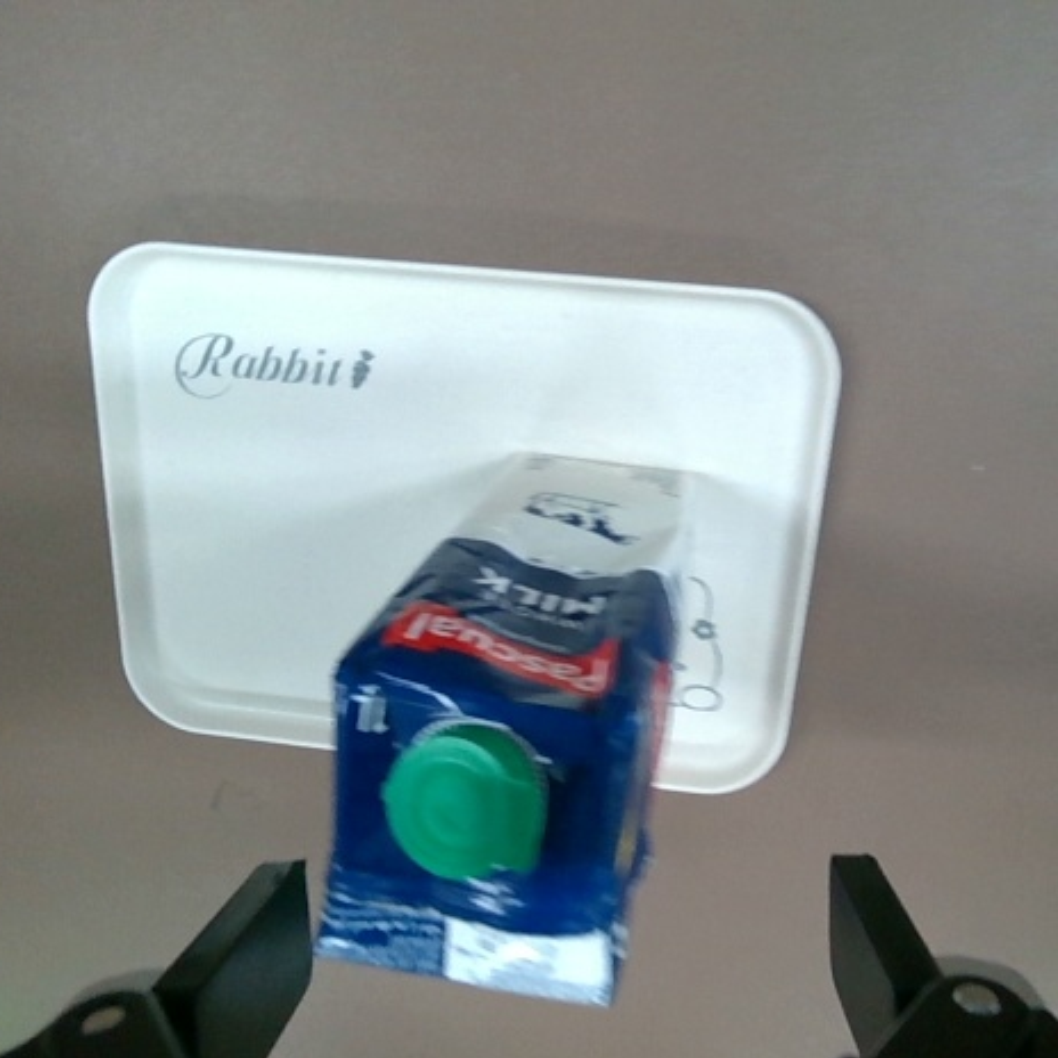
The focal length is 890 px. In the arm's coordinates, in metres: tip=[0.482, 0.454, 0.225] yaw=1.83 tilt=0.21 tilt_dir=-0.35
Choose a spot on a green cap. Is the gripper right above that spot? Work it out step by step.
Green cap: pixel (468, 787)
Going straight down, the gripper lands at: (589, 801)
Error right in the image ≈ -0.023 m
Error up in the image ≈ 0.007 m
Image right, in the arm's axes = (cos(yaw), sin(yaw)) = (cos(1.83), sin(1.83)) = (-0.256, 0.967)
Image up, in the arm's axes = (-sin(yaw), cos(yaw)) = (-0.967, -0.256)
Move = error right · image right + error up · image up = -0.023 · (-0.256, 0.967) + 0.007 · (-0.967, -0.256) = (-0.001, -0.024) m
New position = tip + move = (0.482, 0.454) + (-0.001, -0.024) = (0.481, 0.430) m
Length of the move = √((-0.001)² + (-0.024)²) = 0.024 m
Lined up (within 0.02 m)? 0.024 ≥ 0.02, so no
